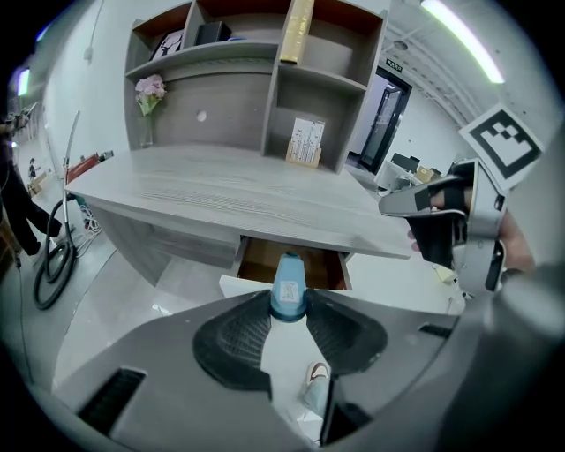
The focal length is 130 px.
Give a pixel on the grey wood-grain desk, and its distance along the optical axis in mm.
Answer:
[230,198], 184 mm

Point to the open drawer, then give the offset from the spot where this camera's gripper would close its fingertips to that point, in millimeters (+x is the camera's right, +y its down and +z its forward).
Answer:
(320, 268), offset (69, 42, 167)

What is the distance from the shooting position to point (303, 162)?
15.32 inches

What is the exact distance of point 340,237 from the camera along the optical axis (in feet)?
0.55

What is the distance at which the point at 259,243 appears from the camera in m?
0.29

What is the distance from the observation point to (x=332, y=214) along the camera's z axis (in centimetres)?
20.6

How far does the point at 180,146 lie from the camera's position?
1.217ft

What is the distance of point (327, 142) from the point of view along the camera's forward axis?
0.45m

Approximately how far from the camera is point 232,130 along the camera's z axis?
436mm

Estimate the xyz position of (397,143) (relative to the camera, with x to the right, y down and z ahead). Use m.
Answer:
(2.507, -1.818, 2.144)

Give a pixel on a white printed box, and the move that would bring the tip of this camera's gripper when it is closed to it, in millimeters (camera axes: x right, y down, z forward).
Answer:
(305, 143), offset (57, -302, 255)

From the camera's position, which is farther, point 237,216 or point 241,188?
point 241,188

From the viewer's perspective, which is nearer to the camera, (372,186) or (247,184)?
(247,184)

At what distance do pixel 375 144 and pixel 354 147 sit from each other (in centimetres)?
88.0

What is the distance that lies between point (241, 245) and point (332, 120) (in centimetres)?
51.3

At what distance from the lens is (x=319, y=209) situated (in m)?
0.21

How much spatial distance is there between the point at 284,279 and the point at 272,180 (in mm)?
196

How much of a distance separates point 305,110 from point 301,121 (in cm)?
11.2

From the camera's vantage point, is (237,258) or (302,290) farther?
(237,258)

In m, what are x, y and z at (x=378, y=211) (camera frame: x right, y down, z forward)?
(0.206, -0.030, 0.257)
